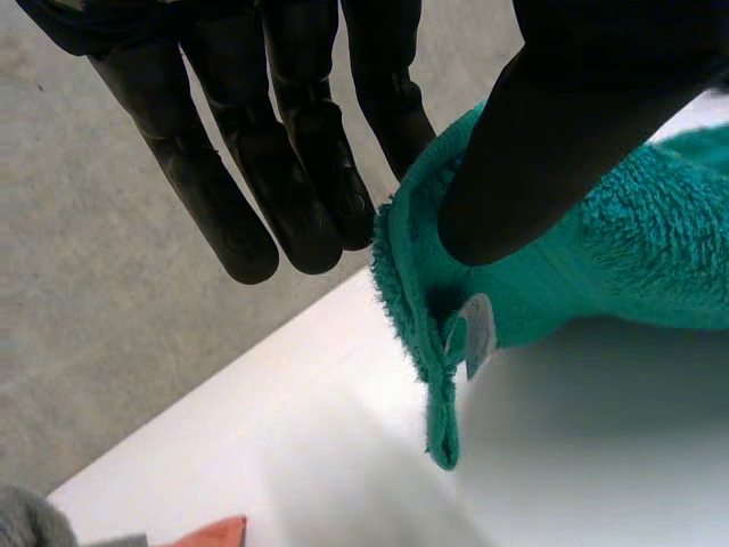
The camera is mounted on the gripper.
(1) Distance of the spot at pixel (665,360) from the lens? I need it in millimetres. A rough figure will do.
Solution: 251
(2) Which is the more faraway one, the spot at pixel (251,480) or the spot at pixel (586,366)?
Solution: spot at pixel (251,480)
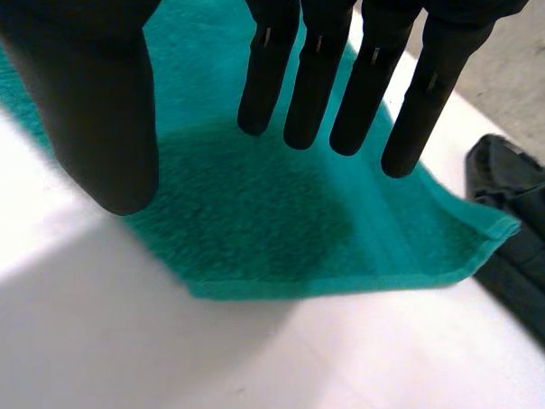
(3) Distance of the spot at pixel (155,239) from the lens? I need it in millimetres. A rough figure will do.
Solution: 134
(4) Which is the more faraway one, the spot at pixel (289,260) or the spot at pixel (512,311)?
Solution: spot at pixel (512,311)
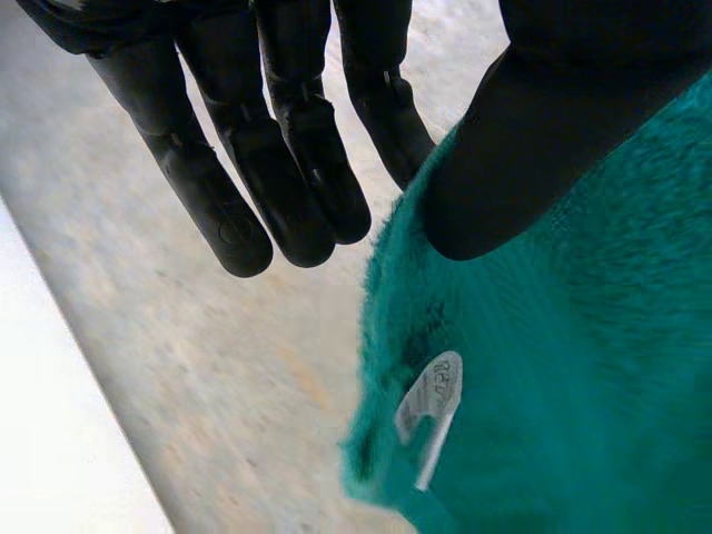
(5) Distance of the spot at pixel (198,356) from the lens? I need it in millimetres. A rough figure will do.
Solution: 560
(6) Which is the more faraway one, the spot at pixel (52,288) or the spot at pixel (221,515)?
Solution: spot at pixel (52,288)
